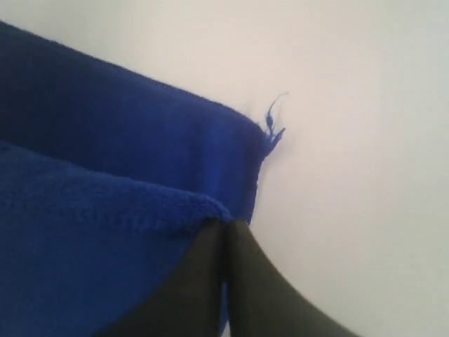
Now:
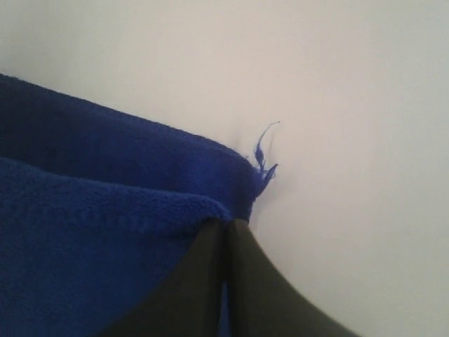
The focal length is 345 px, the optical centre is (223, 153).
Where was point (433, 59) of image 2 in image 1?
[410, 15]
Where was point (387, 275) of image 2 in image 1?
[358, 187]
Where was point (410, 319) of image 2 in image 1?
[375, 220]
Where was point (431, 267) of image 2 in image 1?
[395, 182]
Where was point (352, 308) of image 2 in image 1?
[328, 211]
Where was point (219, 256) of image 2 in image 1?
on the gripper
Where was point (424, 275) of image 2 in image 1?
[388, 188]
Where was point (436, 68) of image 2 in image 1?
[411, 23]
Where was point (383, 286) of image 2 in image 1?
[354, 195]
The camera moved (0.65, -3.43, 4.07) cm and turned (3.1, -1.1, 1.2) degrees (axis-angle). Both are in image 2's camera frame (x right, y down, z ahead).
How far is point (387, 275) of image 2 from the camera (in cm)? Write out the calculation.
Same point in image 1: (358, 187)
Lens distortion: small
Without the rotation = (358, 187) rotated by (-3.1, 1.1, -1.2) degrees = (368, 203)
Shift in y = 203 - 275 = -72 px
Pixels from centre = 203 - 153 = 50 px
Depth = (focal length * move down - pixels from centre * move ahead) / shift = (345 * (-3.43) - 50 * 4.07) / (-72) = (-1183.35 - 203.5) / (-72) = -1386.85 / (-72) = 19.3 cm
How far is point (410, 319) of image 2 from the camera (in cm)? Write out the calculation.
Same point in image 1: (375, 220)
Lens distortion: small
Without the rotation = (375, 220) rotated by (-3.1, 1.1, -1.2) degrees = (386, 237)
Shift in y = 237 - 319 = -82 px
Pixels from centre = 237 - 153 = 84 px
Depth = (focal length * move down - pixels from centre * move ahead) / shift = (345 * (-3.43) - 84 * 4.07) / (-82) = (-1183.35 - 341.88) / (-82) = -1525.23 / (-82) = 18.6 cm
